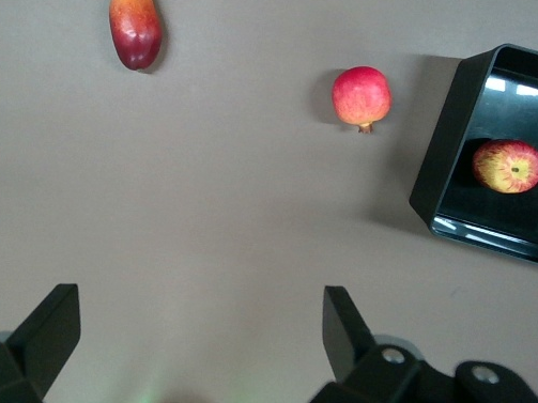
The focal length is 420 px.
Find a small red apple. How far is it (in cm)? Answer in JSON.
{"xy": [507, 165], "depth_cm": 52.5}
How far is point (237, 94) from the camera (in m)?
0.60
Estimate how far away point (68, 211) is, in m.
0.65
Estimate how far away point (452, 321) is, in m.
0.63
